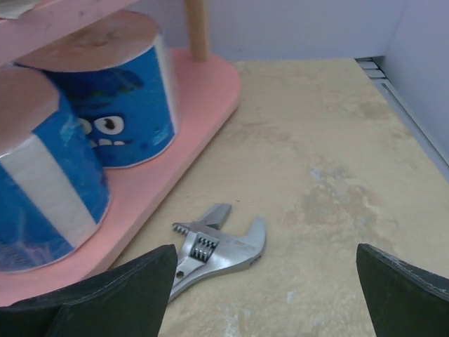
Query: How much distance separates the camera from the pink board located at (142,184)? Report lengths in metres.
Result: 0.279 meters, roughly.
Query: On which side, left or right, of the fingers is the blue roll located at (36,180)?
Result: The answer is left.
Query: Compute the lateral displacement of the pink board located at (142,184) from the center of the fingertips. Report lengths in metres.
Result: 0.114 meters left, roughly.
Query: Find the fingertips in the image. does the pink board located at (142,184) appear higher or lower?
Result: In the image, the pink board located at (142,184) appears higher than the fingertips.
